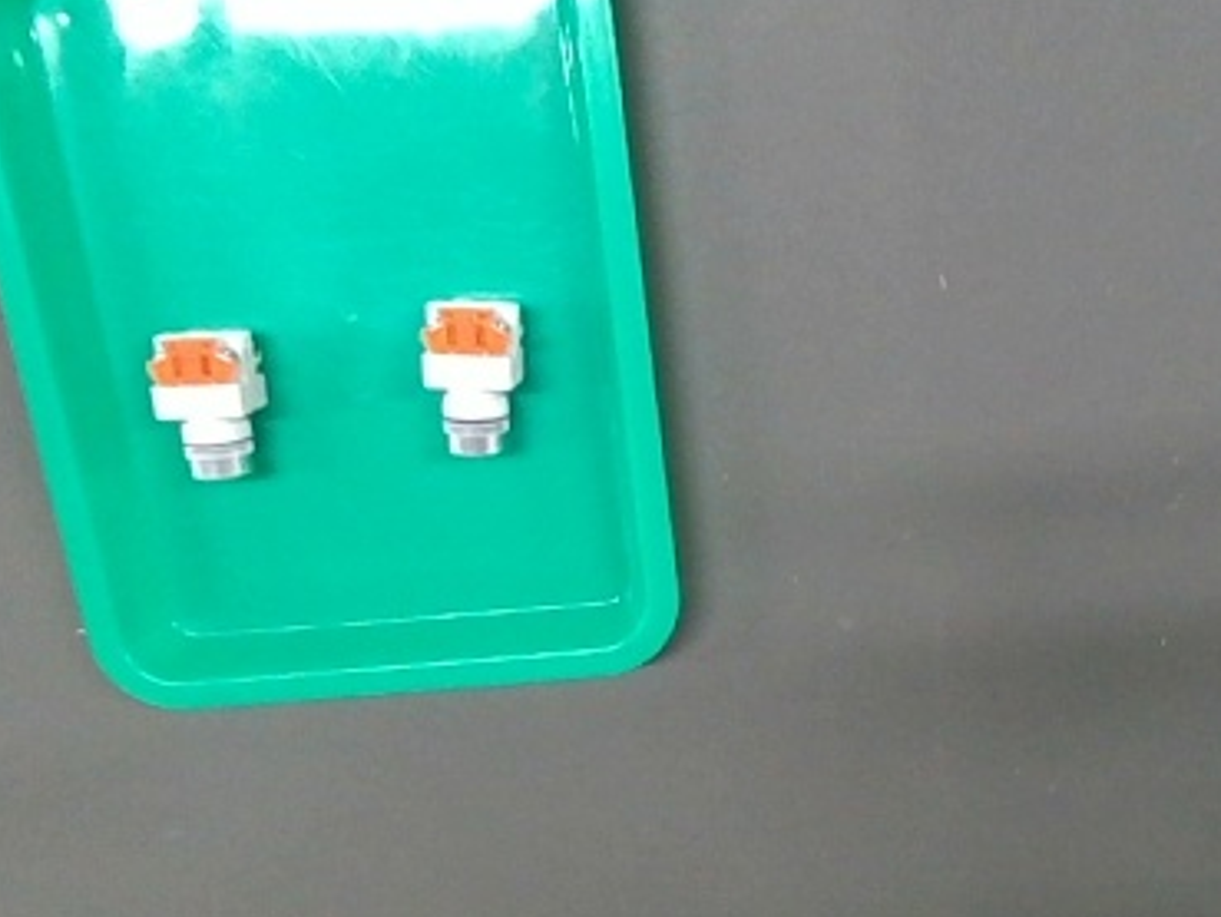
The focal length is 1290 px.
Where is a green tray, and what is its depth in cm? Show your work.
Location: (319, 617)
Edge pixels: (7, 327), (641, 250)
Size in the image = sqrt((641 - 7)^2 + (327 - 250)^2) = 639 px
Actual size ≈ 26.5 cm
Distance = focal length * actual size / size in the image = 1290 * 26.5 / 639 = 53.5 cm
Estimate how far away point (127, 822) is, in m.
0.623
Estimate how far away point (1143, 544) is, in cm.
58.4
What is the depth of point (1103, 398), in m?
0.566
